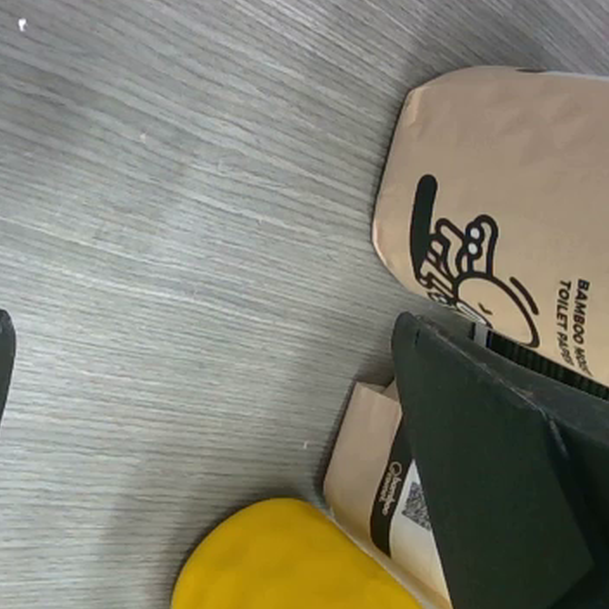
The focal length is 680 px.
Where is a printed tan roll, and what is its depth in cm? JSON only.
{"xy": [585, 213], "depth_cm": 19.7}
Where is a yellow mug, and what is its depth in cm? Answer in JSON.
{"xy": [277, 583], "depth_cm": 24.8}
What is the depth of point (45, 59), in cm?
18.9
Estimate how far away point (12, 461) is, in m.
0.224
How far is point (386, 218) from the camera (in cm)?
26.6
